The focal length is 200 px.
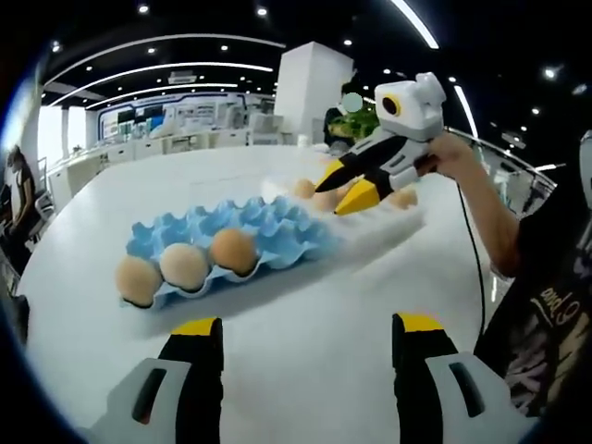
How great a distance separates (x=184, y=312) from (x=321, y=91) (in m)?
3.574

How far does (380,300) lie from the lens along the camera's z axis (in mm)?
180

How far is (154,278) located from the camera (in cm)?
11.5

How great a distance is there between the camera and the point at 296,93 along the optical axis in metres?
2.811

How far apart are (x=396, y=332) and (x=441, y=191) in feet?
2.737

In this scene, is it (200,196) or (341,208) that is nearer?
(341,208)

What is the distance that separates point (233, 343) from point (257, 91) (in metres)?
5.881

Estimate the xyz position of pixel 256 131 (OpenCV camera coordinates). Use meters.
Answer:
(-0.684, -1.405, 2.639)

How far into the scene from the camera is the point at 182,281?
0.125 meters

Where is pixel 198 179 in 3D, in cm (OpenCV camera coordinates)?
(-26.9, -11.8, 44.6)

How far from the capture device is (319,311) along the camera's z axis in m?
0.165

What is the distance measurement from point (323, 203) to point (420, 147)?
0.151m

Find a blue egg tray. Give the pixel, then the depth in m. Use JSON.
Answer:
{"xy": [282, 231], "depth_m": 0.217}

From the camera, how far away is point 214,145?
8.319 feet

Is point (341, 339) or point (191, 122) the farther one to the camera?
point (191, 122)

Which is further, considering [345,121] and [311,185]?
[345,121]

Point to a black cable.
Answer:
(479, 270)

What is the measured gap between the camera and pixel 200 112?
428.4 cm

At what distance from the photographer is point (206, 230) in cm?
19.8
